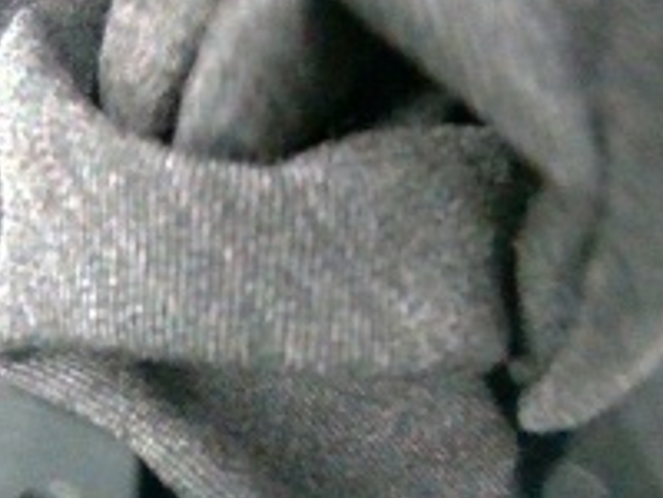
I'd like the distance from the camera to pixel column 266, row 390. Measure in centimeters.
6 centimetres
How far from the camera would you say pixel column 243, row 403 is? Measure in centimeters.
6 centimetres
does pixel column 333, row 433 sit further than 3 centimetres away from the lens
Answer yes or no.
Yes
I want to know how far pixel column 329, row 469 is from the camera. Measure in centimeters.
6 centimetres
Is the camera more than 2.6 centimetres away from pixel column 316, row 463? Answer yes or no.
Yes
